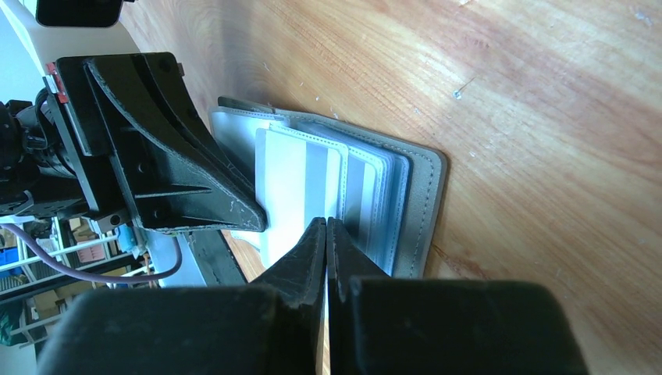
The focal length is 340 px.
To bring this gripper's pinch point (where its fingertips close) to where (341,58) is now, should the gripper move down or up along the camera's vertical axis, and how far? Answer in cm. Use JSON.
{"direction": "up", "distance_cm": 7.3}

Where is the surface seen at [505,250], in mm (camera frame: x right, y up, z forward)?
(56, -20, 105)

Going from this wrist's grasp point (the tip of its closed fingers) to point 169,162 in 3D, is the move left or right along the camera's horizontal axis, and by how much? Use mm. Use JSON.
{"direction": "left", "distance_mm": 84}

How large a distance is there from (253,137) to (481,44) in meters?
0.122

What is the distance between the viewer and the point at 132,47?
0.204m

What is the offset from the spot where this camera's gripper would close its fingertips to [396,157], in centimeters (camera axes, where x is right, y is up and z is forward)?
(3.2, 2.8, -2.5)

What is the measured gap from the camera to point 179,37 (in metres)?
0.312

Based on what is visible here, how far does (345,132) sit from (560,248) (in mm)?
90

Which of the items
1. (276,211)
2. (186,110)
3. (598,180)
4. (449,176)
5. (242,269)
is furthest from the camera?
(242,269)

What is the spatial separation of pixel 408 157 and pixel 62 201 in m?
0.279

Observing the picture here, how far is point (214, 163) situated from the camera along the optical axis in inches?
7.39

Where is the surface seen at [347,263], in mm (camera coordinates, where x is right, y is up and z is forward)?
(5, -21, 92)

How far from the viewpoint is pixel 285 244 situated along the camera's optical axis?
0.606 ft

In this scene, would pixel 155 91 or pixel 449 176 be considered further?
pixel 155 91

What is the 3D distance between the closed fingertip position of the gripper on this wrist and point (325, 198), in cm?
1.3

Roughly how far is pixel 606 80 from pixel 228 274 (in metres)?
0.341

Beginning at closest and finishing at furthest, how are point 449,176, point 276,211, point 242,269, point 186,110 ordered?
point 449,176 < point 276,211 < point 186,110 < point 242,269

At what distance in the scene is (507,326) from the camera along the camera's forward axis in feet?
0.101

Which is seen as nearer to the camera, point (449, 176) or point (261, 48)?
point (449, 176)

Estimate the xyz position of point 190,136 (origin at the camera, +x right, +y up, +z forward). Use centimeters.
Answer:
(-7.9, 2.8, 19.2)

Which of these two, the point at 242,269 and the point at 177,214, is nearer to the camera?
the point at 177,214

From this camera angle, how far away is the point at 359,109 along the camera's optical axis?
14.3cm

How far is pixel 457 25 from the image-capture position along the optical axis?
10.1 cm

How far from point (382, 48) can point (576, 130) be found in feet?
0.231

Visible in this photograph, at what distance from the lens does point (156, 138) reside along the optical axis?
6.95 inches

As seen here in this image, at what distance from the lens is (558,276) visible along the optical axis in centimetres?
9.4
